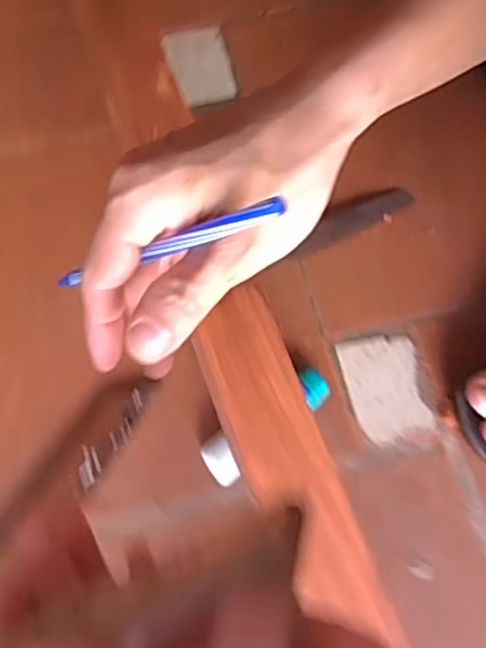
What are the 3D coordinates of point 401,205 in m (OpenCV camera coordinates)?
(0.130, -0.105, 0.542)

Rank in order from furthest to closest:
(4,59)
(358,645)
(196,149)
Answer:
(4,59), (358,645), (196,149)

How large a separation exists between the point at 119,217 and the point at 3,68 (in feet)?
1.18

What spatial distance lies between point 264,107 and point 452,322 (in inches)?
13.60

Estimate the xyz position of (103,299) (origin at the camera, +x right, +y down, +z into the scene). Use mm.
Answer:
(-59, -12, 260)

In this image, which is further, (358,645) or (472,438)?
(472,438)

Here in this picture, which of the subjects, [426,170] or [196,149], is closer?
[196,149]

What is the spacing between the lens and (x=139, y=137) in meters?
0.42

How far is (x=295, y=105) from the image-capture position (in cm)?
23.5

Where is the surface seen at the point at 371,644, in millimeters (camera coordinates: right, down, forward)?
(42, 110, 267)

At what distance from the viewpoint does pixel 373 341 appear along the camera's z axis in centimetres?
52.6

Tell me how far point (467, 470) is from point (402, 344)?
96 millimetres

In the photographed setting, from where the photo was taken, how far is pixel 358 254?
0.54 meters

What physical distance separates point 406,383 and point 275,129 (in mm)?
330

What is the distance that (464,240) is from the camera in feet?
1.82

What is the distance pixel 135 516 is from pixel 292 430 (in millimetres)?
141

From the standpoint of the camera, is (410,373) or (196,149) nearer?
(196,149)

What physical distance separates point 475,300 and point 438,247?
0.05 m

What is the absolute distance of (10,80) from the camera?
502 millimetres

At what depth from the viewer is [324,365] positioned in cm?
51.4

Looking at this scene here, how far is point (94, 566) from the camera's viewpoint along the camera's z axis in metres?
0.27

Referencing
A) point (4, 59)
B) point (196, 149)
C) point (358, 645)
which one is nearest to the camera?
point (196, 149)

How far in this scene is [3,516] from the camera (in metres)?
0.45
